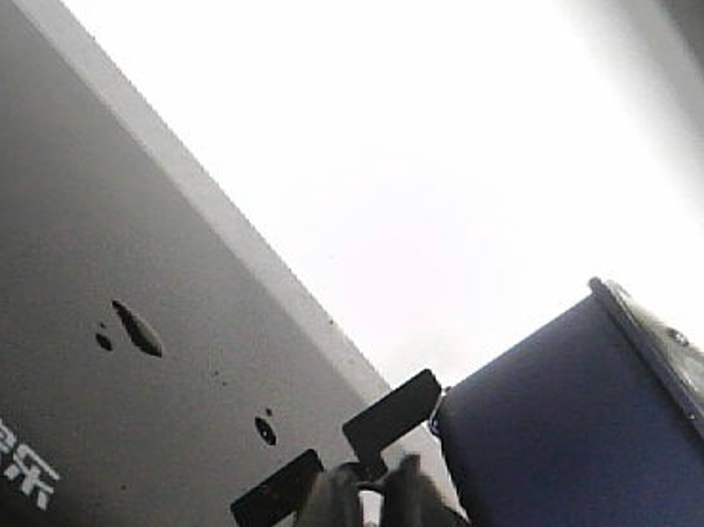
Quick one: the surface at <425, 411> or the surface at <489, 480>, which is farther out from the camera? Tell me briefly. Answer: The surface at <425, 411>, it's more distant.
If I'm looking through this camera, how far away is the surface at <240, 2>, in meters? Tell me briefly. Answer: That's 0.564 metres.
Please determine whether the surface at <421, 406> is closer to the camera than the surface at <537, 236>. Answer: Yes.
